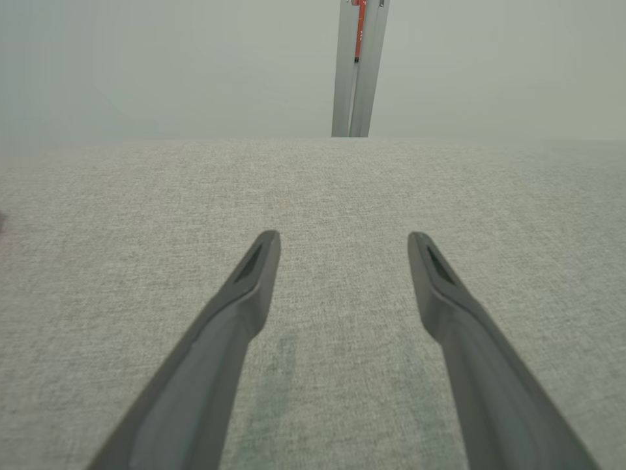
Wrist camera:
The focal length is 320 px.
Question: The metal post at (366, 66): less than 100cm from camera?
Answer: yes

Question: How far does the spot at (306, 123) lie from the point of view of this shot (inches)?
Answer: 23.4in

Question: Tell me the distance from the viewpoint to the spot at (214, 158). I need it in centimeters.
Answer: 26.0cm

